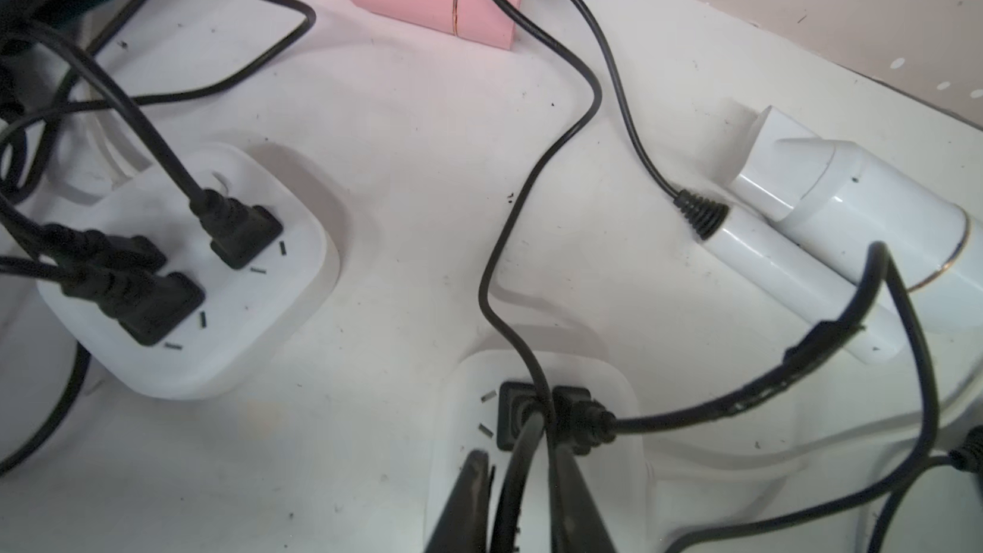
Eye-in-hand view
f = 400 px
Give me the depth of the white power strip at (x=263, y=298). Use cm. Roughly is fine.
18 cm

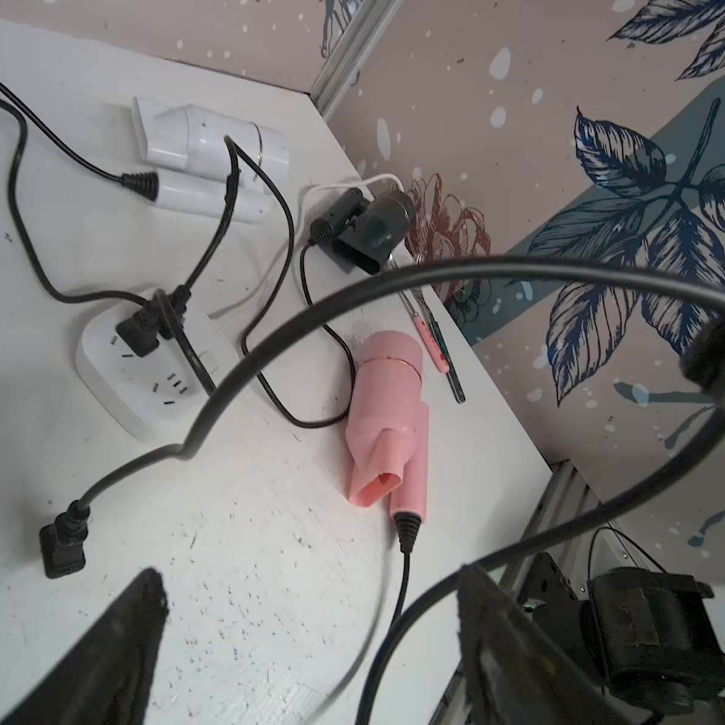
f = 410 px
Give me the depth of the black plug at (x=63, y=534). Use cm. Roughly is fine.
21 cm

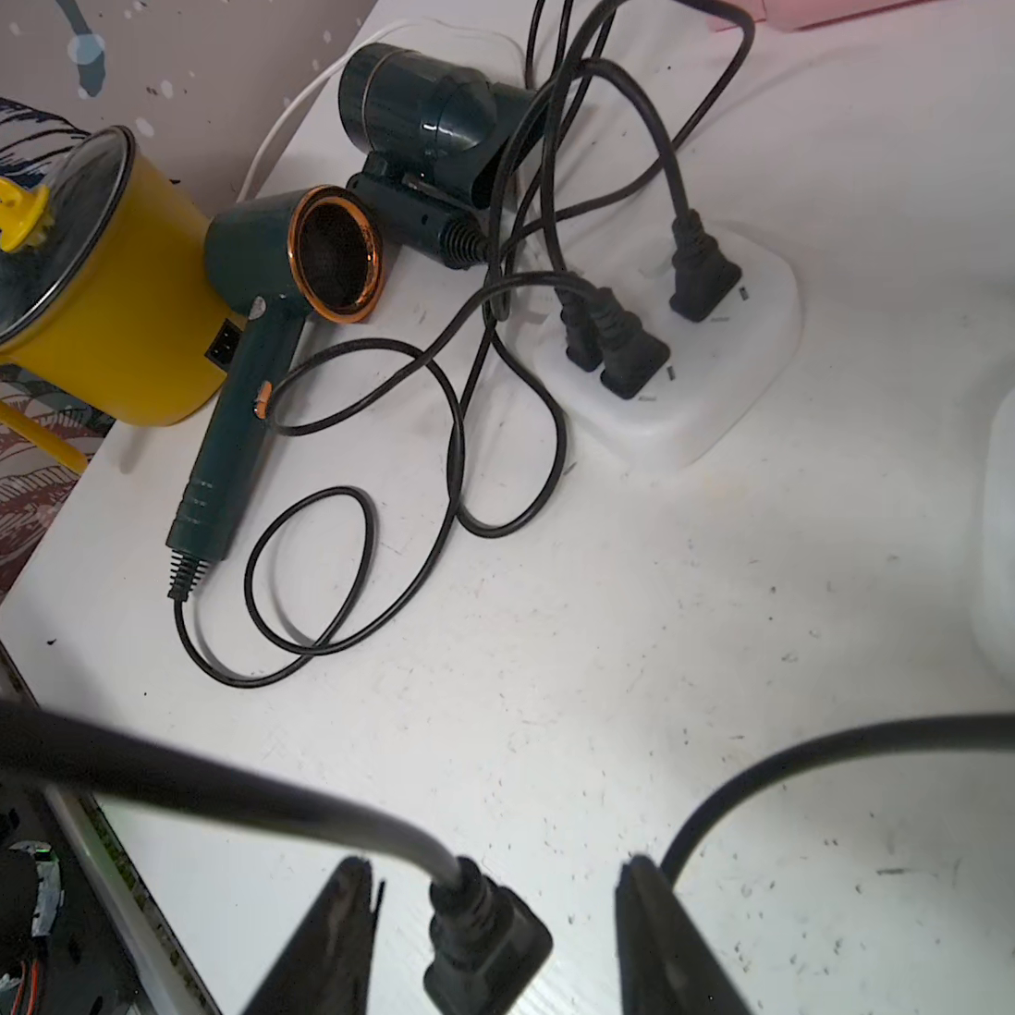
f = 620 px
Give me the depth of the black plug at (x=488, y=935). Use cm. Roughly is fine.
11 cm

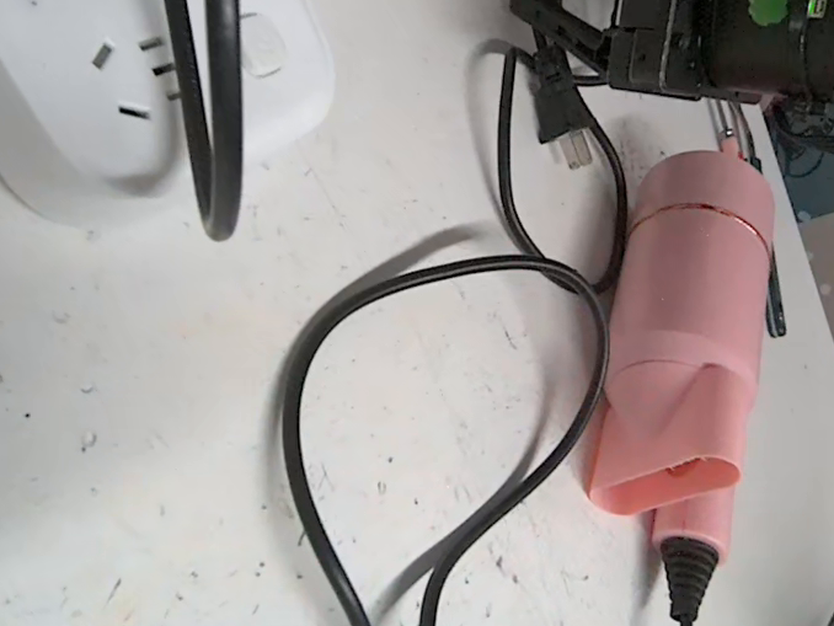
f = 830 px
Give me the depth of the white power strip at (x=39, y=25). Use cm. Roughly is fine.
18 cm

